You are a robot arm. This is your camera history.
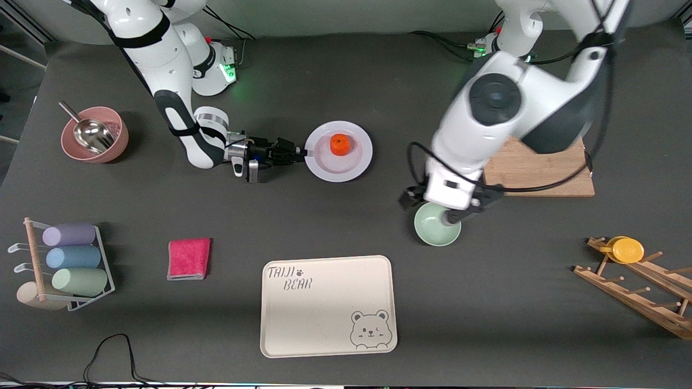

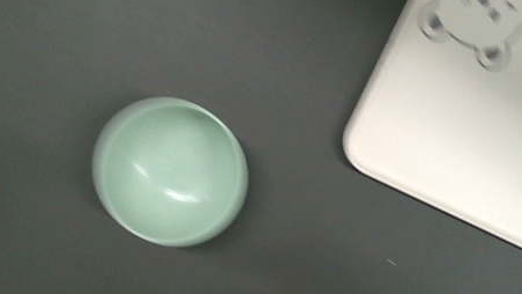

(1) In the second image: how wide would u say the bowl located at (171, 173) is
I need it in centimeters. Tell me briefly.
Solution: The estimated width of the bowl located at (171, 173) is 14.6 cm.
